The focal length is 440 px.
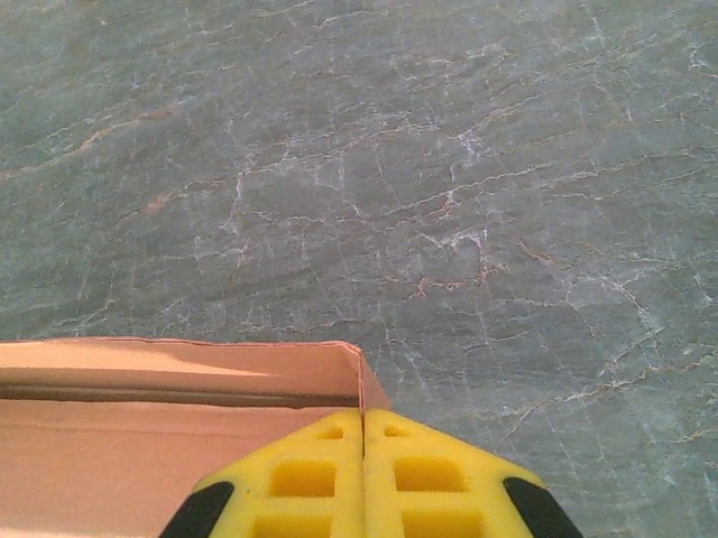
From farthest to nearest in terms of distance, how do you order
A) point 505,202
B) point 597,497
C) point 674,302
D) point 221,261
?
point 221,261 → point 505,202 → point 674,302 → point 597,497

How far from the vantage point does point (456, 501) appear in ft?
0.193

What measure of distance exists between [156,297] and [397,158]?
0.166 metres

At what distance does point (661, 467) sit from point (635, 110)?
0.192 meters

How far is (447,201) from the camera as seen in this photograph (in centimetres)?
24.6

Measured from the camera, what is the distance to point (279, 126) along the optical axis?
309 mm

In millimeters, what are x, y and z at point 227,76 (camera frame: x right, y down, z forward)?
(-111, -154, 355)

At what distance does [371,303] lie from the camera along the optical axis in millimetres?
225

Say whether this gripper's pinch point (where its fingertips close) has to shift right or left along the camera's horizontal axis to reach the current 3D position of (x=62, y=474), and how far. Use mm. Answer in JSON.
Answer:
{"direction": "left", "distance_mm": 106}

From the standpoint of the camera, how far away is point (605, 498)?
0.163m

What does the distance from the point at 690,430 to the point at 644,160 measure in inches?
5.43

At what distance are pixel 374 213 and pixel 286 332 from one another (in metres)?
0.083

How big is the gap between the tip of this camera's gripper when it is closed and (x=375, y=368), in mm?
115

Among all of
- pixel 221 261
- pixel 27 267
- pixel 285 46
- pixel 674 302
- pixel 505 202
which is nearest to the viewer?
pixel 674 302

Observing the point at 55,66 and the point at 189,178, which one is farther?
the point at 55,66

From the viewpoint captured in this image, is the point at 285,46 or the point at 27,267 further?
the point at 285,46

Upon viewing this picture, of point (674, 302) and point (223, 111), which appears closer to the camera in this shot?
point (674, 302)

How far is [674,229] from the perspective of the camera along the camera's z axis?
0.209m

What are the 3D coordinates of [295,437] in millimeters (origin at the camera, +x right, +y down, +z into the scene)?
(-12, 31, 77)

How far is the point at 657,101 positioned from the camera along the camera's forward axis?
9.82 inches

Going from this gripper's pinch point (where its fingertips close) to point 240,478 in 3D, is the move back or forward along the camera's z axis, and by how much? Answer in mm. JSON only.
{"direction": "back", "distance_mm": 28}

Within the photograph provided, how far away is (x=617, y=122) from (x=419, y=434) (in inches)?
9.63

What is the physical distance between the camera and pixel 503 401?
7.38 inches

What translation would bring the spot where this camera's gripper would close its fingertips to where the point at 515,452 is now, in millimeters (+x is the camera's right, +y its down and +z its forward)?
(61, 41, 84)

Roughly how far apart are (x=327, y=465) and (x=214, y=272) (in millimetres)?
205

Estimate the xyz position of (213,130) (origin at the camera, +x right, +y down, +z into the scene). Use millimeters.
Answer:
(-111, -100, 323)

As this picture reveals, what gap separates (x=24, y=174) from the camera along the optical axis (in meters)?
0.348
